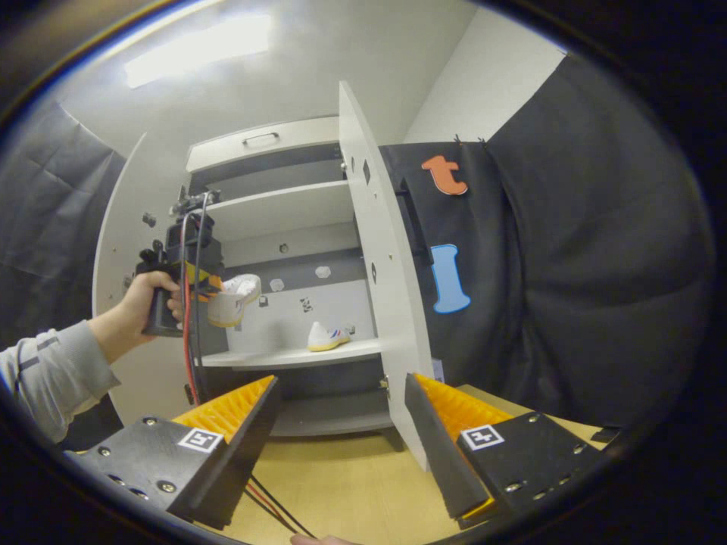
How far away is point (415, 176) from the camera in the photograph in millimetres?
1063

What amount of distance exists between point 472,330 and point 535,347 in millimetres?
394

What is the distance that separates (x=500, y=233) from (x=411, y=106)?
1719 mm

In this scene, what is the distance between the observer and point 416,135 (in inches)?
74.69

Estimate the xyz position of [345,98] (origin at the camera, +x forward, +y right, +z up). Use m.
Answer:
(0.370, -0.025, 0.402)

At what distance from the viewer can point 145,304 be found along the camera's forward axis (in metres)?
0.22

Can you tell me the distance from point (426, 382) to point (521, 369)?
120.6 centimetres

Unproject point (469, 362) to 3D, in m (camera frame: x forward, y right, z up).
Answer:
(0.914, 0.469, -0.437)

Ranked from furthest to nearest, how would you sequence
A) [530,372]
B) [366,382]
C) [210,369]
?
[530,372] > [366,382] > [210,369]

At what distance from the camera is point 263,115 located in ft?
4.49

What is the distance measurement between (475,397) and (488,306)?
1.419 ft

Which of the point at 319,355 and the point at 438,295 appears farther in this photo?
the point at 438,295

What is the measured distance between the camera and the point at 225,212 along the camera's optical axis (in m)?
0.59

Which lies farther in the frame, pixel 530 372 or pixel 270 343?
pixel 530 372

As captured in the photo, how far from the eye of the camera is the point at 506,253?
3.219 feet

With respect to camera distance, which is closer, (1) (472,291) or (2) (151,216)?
(2) (151,216)

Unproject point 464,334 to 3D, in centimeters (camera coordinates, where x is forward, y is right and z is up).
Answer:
(93.1, 43.1, -29.4)

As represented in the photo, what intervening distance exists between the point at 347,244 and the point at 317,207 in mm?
196

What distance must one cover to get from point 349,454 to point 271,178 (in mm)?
954

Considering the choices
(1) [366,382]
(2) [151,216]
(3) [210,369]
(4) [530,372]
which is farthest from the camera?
(4) [530,372]

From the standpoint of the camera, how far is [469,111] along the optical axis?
1.16 metres

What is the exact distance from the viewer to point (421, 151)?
1.09m

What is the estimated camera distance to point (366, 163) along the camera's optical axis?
34.0cm
